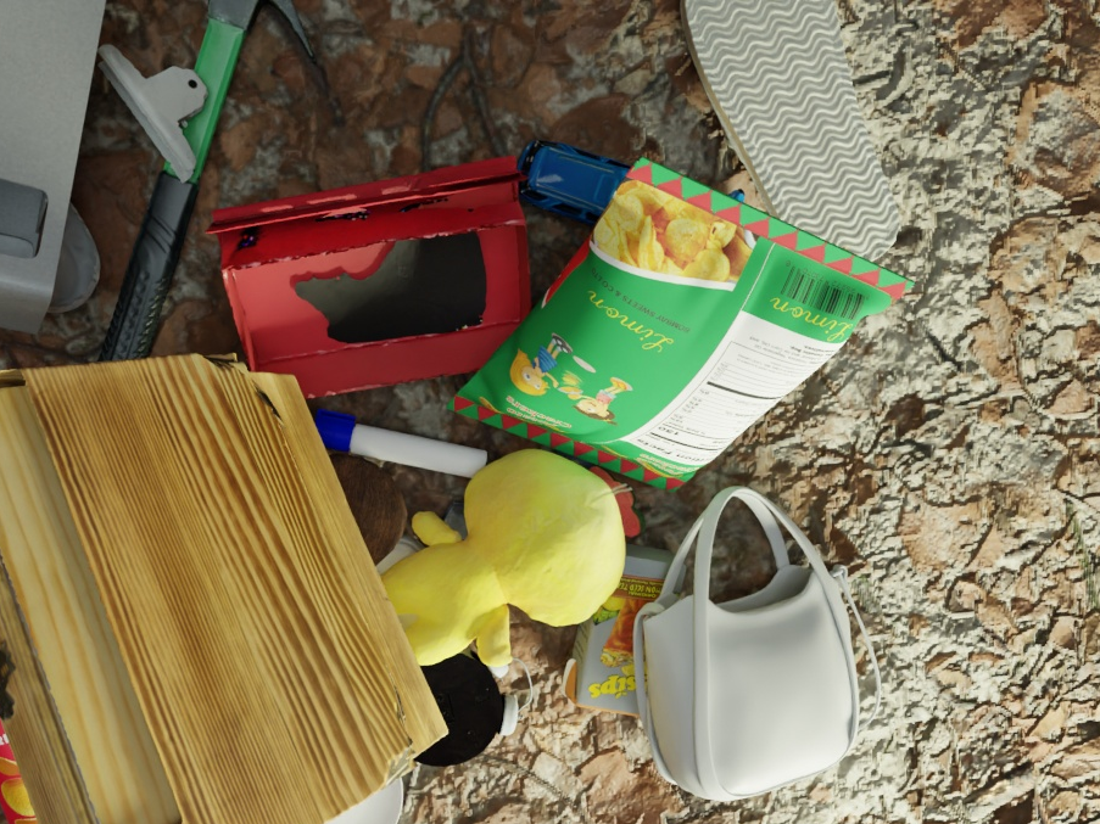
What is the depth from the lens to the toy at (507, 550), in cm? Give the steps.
Opposite edges: (401, 625), (615, 491)
Physical size across the view ≈ 18.2 cm
Apparent size = sqrt((615 - 401)^2 + (625 - 491)^2) = 252 px
Focal length ≈ 1120 px
Depth = focal length * physical size / apparent size = 1120 * 18.2 / 252 = 80.9 cm
